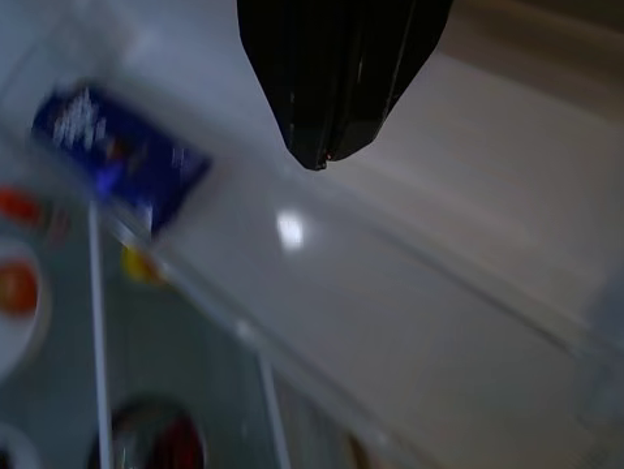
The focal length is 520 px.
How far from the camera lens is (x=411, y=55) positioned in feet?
0.247

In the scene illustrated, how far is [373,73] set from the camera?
76mm

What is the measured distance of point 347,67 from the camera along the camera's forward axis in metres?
0.074

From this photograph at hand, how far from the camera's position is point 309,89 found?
0.077m
